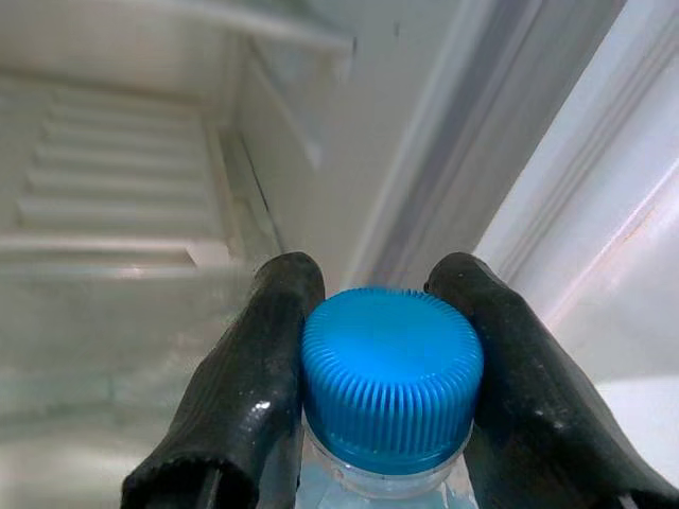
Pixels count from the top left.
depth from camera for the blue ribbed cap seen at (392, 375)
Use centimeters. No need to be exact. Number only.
6

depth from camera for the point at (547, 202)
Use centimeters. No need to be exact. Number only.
15

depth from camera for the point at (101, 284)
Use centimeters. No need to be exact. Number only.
28

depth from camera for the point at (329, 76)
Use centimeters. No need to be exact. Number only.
26

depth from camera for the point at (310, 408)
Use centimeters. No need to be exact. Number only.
7

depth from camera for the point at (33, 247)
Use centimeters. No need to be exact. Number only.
25

